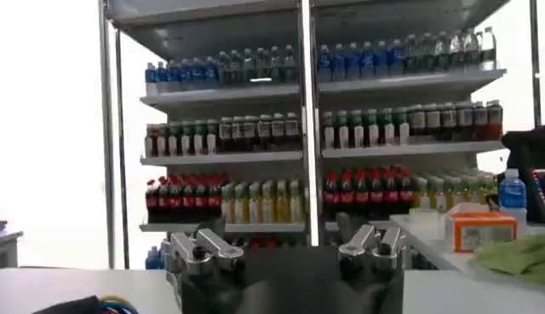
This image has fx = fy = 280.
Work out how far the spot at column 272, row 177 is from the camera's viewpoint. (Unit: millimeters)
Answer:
1773 mm
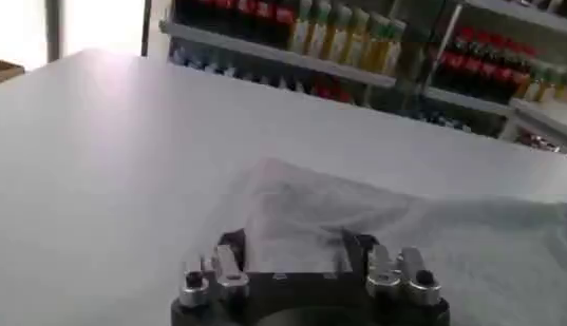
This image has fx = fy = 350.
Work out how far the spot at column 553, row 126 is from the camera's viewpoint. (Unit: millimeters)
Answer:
1067 mm
